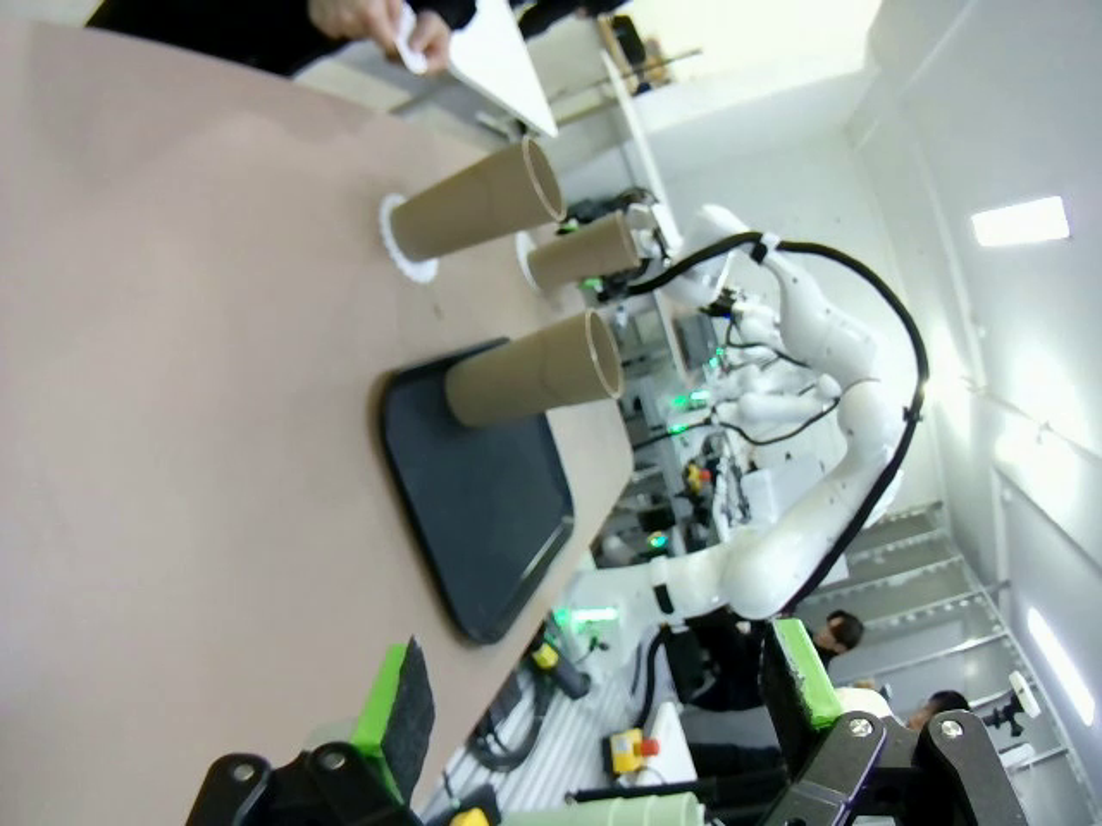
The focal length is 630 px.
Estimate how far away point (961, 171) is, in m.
2.892
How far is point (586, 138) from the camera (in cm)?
371.3
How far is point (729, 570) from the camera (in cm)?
100.0
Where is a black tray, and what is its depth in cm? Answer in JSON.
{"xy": [488, 499], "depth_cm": 63.7}
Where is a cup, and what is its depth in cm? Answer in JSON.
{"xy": [563, 365], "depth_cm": 55.6}
